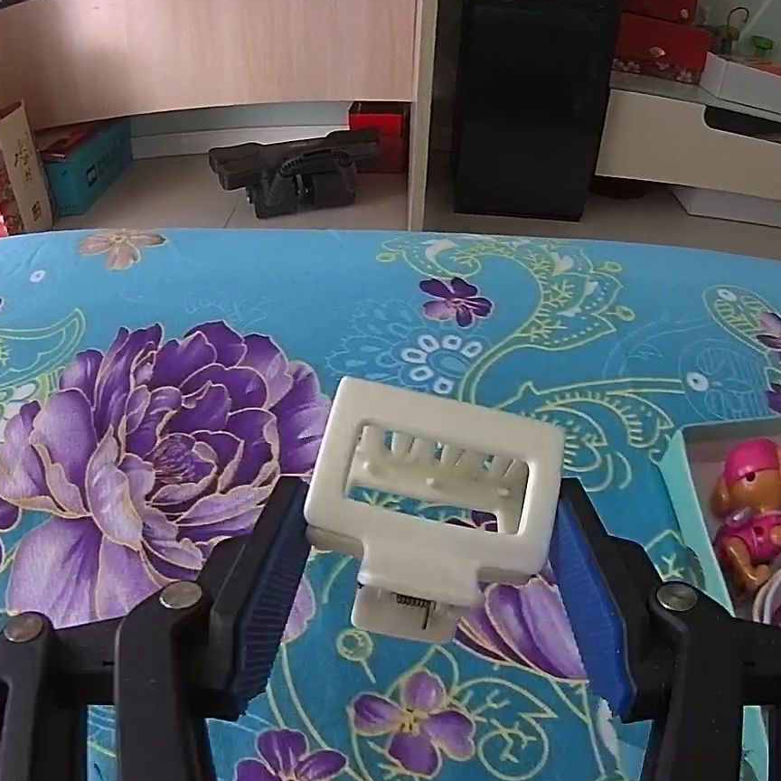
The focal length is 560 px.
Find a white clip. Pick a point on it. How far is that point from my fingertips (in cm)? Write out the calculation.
Where the fingertips would meet: at (421, 487), depth ≈ 13.1 cm
White clip: at (399, 441), depth ≈ 11.3 cm
Forward = object depth - fingertip depth = 11.3 - 13.1 = -1.8 cm
Right of the fingertips ≈ -0.4 cm
Down from the fingertips ≈ -1.4 cm
Straight-line distance = √(forward² + right² + down²) = √((-1.8)² + (-0.4)² + (-1.4)²) = 2.3 cm
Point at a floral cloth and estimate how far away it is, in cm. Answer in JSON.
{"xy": [68, 413], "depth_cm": 26.0}
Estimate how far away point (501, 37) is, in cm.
102.9
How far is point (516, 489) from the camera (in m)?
0.11
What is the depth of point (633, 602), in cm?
7.2
